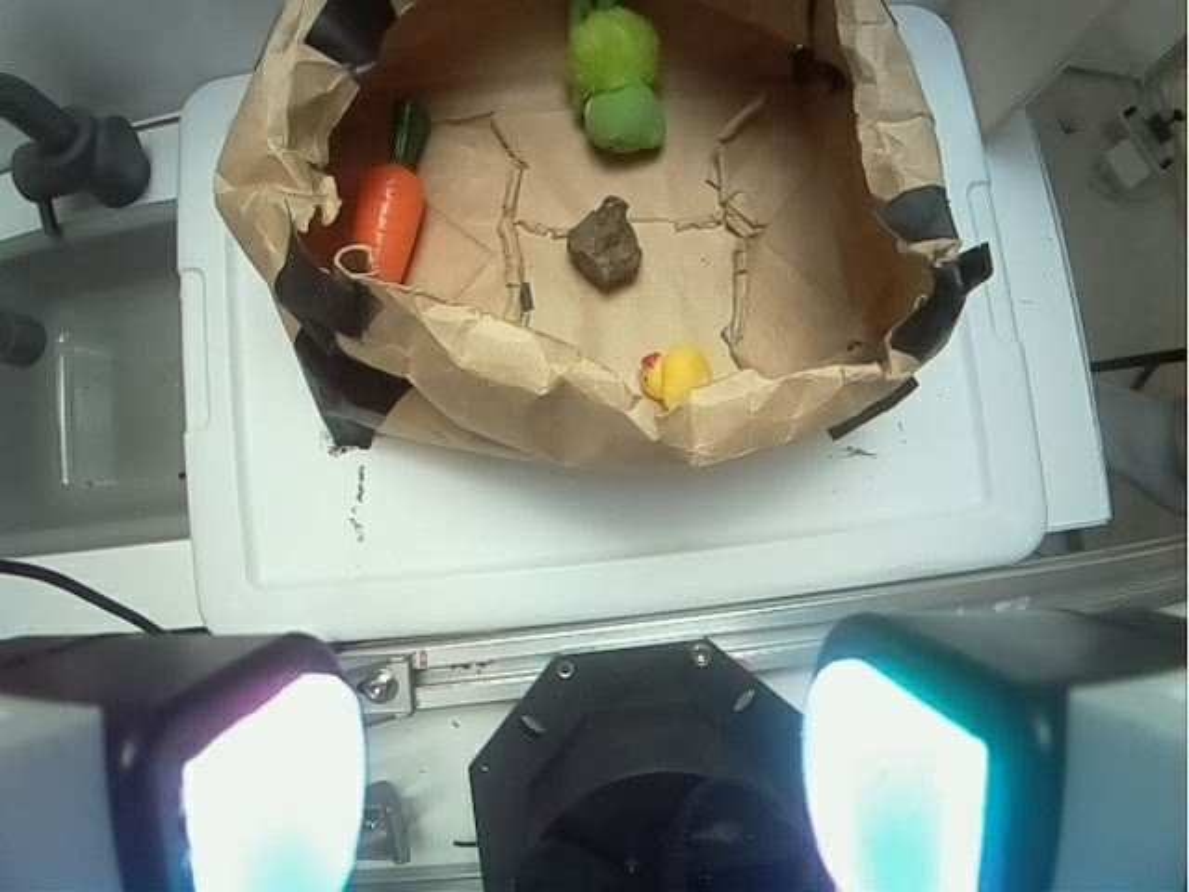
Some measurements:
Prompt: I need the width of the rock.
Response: 3.6 centimeters

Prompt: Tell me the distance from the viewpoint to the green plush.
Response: 26.8 centimeters

